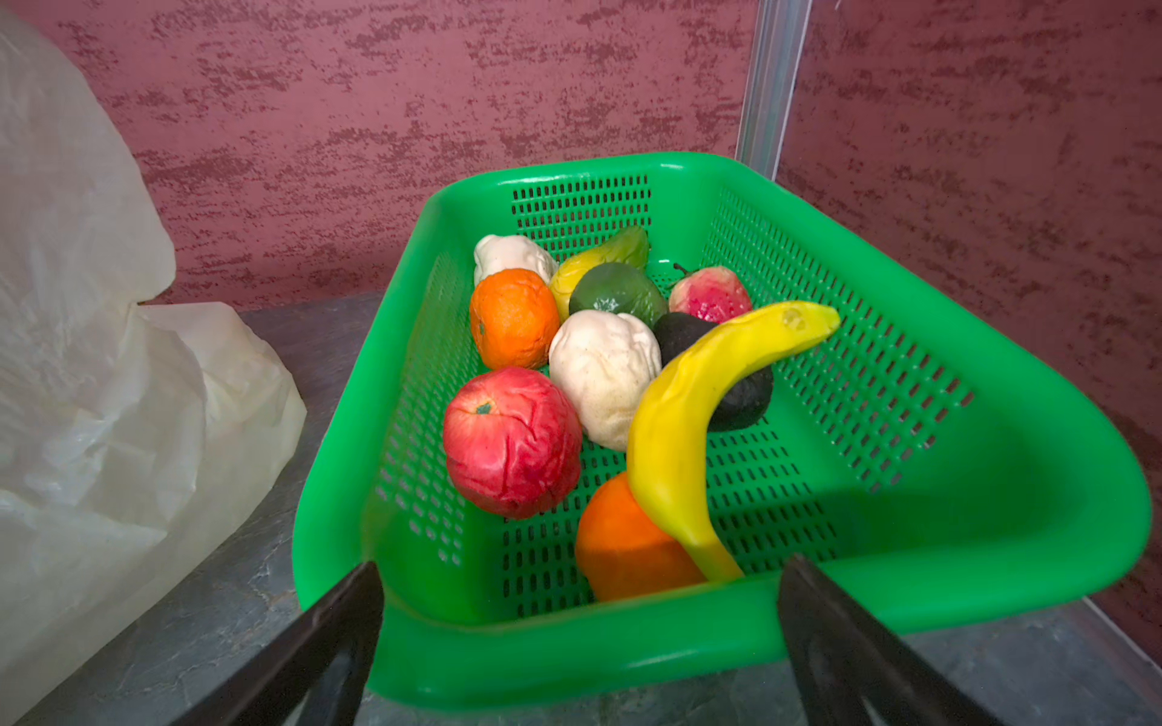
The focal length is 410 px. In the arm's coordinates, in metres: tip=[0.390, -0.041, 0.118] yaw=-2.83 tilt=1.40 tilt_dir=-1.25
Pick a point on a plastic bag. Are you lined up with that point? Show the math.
Plastic bag: at (151, 404)
Spot straight below the gripper: (575, 611)
Error right in the picture ≈ -0.164 m
Error up in the picture ≈ 0.072 m
Picture right, in the arm's axes = (cos(yaw), sin(yaw)) = (cos(-2.83), sin(-2.83)) = (-0.952, -0.307)
Picture up, in the arm's axes = (-sin(yaw), cos(yaw)) = (0.307, -0.952)
Move = error right · picture right + error up · picture up = -0.164 · (-0.952, -0.307) + 0.072 · (0.307, -0.952) = (0.178, -0.018) m
Goal = tip + move = (0.390, -0.041) + (0.178, -0.018) = (0.568, -0.059) m
Length of the move = √(0.178² + (-0.018)²) = 0.179 m
Lined up (within 0.02 m)? 0.179 ≥ 0.02, so no
